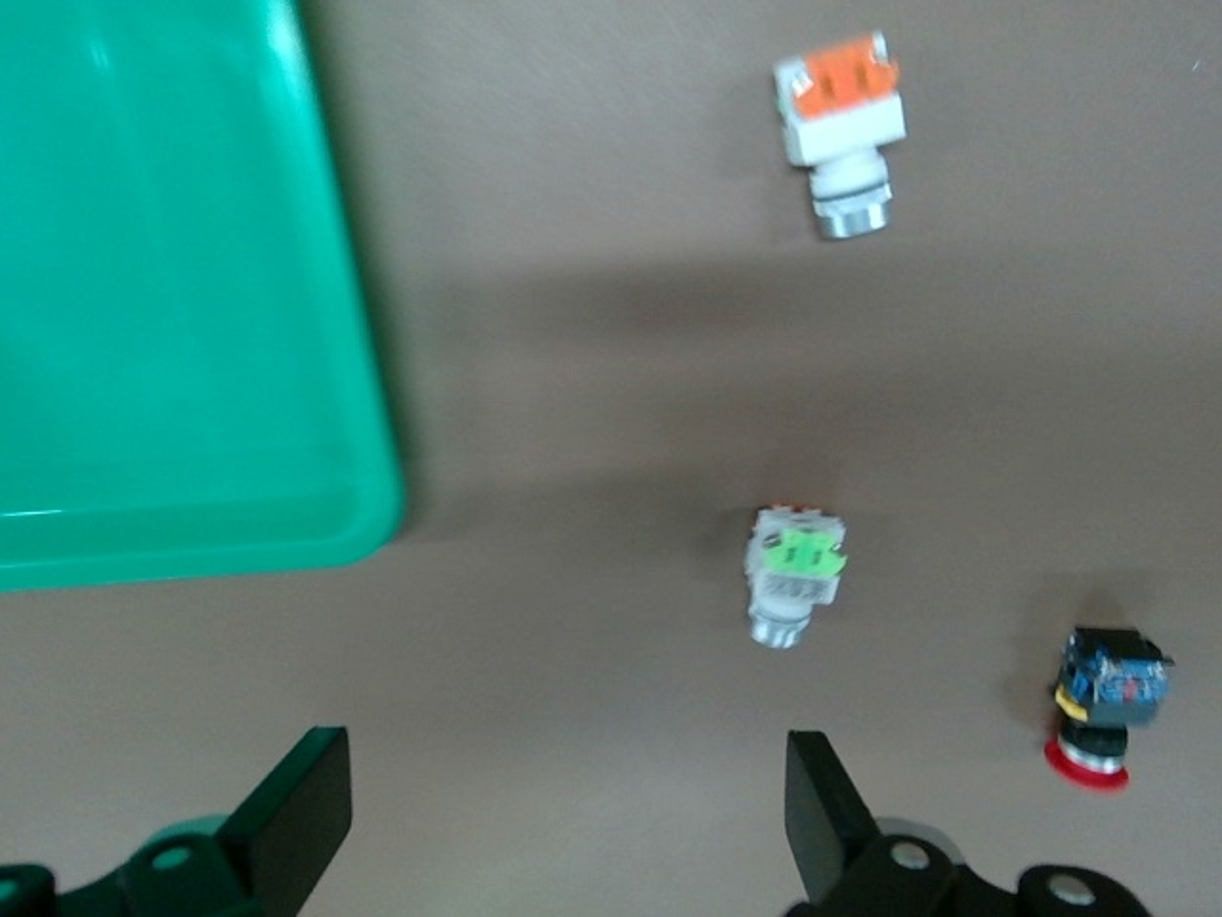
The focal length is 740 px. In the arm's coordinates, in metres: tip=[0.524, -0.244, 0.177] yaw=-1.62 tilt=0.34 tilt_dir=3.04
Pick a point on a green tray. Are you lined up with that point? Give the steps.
Green tray: pixel (193, 554)
Going straight down, the gripper lands at: (598, 435)
Error right in the picture ~ -0.180 m
Error up in the picture ~ -0.042 m
Picture right, in the arm's axes = (cos(yaw), sin(yaw)) = (cos(-1.62), sin(-1.62)) = (-0.049, -0.999)
Picture up, in the arm's axes = (-sin(yaw), cos(yaw)) = (0.999, -0.049)
Move = error right * picture right + error up * picture up = -0.180 * (-0.049, -0.999) + (-0.042) * (0.999, -0.049) = (-0.033, 0.182) m
Target = tip + move = (0.524, -0.244) + (-0.033, 0.182) = (0.491, -0.062) m
Length of the move = sqrt((-0.033)**2 + 0.182**2) = 0.185 m
Lined up (within 0.02 m)? 0.185 >= 0.02, so no
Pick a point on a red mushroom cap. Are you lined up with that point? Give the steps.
Red mushroom cap: pixel (1091, 774)
Going straight down, the gripper lands at: (598, 435)
Error right in the picture ~ 0.243 m
Error up in the picture ~ -0.173 m
Picture right, in the arm's axes = (cos(yaw), sin(yaw)) = (cos(-1.62), sin(-1.62)) = (-0.049, -0.999)
Picture up, in the arm's axes = (-sin(yaw), cos(yaw)) = (0.999, -0.049)
Move = error right * picture right + error up * picture up = 0.243 * (-0.049, -0.999) + (-0.173) * (0.999, -0.049) = (-0.185, -0.234) m
Target = tip + move = (0.524, -0.244) + (-0.185, -0.234) = (0.339, -0.478) m
Length of the move = sqrt((-0.185)**2 + (-0.234)**2) = 0.298 m
Lined up (within 0.02 m)? 0.298 >= 0.02, so no
